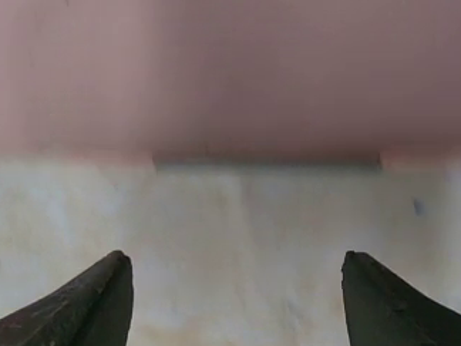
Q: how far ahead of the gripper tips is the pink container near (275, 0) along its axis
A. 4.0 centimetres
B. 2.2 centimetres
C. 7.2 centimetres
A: B
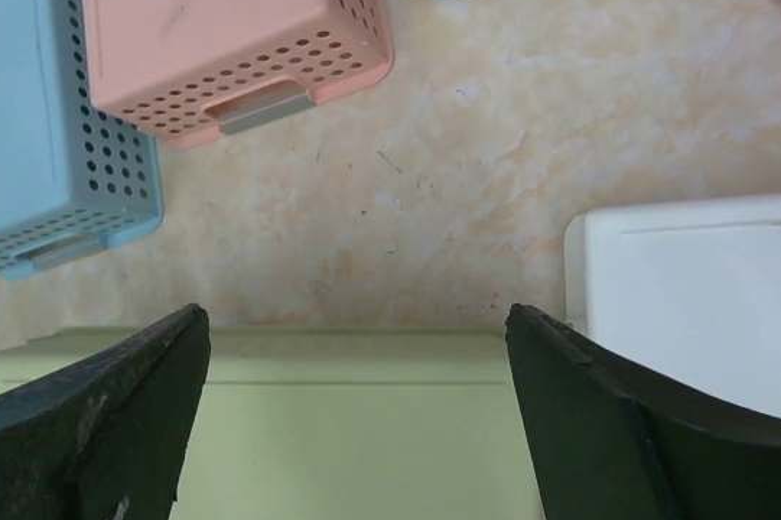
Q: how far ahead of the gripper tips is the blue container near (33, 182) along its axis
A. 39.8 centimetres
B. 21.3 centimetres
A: B
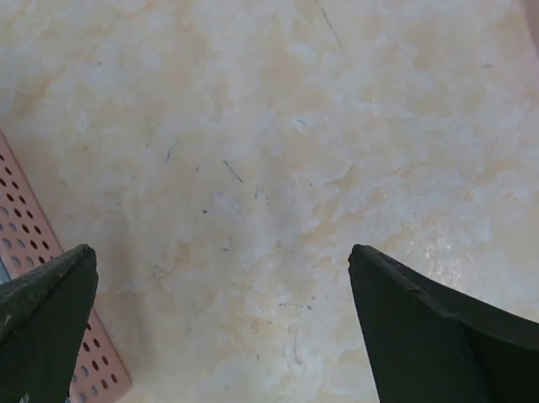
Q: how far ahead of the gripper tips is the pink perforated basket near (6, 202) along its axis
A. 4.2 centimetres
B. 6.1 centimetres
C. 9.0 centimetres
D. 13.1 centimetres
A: D
